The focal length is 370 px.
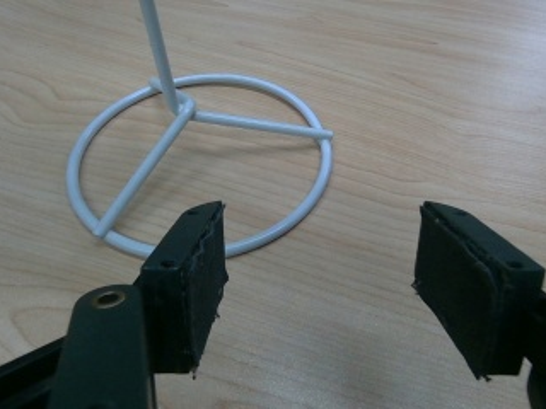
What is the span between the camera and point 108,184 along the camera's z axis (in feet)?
0.608

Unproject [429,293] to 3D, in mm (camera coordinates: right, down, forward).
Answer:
(41, 24, 96)

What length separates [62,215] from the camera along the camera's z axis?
17.4 cm

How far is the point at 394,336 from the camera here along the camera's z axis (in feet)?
0.444

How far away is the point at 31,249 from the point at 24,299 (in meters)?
0.024

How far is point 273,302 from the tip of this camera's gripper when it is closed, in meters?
0.047

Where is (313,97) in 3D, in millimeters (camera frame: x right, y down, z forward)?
(25, -66, 229)

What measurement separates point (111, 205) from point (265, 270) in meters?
0.081

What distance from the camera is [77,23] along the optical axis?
0.295 meters

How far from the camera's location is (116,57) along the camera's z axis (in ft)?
0.858

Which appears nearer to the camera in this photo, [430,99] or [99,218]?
[99,218]

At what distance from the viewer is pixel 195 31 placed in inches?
11.20

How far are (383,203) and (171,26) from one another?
22.2 centimetres

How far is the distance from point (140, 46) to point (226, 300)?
21.1 cm

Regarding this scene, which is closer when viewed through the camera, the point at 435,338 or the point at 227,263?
the point at 435,338

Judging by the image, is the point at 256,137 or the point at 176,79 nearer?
the point at 256,137

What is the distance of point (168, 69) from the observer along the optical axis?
16.2 centimetres

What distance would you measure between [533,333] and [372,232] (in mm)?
99

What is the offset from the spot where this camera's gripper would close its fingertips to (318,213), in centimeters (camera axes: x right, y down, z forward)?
(0.7, -0.4, 6.0)

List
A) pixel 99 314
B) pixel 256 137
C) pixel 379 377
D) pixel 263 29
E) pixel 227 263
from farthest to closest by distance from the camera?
pixel 263 29 > pixel 256 137 > pixel 227 263 > pixel 379 377 > pixel 99 314

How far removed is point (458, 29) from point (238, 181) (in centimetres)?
23.1

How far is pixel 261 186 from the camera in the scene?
0.601 feet

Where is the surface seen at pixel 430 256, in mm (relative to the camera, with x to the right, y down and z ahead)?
(41, 13, 94)

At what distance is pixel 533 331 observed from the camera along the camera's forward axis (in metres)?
0.067

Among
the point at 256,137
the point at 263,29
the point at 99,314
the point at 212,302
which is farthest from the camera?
the point at 263,29

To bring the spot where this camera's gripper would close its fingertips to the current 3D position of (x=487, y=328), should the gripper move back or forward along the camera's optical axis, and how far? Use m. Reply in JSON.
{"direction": "back", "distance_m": 0.041}

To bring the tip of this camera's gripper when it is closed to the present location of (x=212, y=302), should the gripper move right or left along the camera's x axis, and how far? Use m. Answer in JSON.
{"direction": "left", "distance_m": 0.028}
